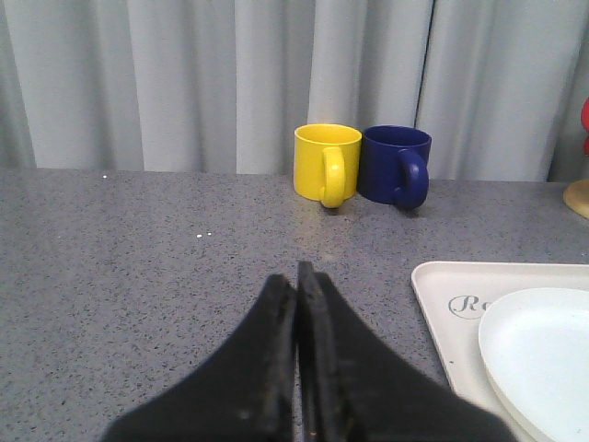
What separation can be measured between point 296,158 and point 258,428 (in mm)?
556

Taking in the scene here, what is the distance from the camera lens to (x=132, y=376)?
1.076ft

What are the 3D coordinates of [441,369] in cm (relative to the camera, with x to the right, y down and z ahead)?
(10.9, 12.6, 34.0)

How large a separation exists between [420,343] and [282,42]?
1.376 feet

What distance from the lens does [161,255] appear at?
0.47 meters

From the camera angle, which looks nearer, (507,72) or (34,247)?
(34,247)

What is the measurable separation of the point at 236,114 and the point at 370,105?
18.9cm

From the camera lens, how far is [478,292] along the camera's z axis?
42.1cm

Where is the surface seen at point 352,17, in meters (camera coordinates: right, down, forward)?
(0.072, -0.233, 0.577)

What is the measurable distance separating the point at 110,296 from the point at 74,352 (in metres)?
0.07

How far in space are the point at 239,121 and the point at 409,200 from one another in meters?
0.26

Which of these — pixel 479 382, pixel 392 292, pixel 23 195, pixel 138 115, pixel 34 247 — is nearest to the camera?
pixel 479 382

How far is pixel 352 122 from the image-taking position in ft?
2.11

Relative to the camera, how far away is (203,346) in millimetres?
354

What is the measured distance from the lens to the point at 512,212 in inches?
22.78

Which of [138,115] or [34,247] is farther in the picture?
[138,115]

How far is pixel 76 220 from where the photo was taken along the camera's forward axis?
0.53m

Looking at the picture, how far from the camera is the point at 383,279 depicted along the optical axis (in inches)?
17.31

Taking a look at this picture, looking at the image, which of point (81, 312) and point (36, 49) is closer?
point (81, 312)

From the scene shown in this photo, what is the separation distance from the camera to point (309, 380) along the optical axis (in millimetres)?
96

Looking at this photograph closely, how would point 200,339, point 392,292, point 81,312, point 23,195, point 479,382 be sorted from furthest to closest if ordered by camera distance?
point 23,195 > point 392,292 > point 81,312 > point 200,339 > point 479,382

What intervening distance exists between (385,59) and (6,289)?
50.3 cm

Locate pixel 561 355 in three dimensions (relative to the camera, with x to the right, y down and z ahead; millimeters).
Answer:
(206, 120, 351)
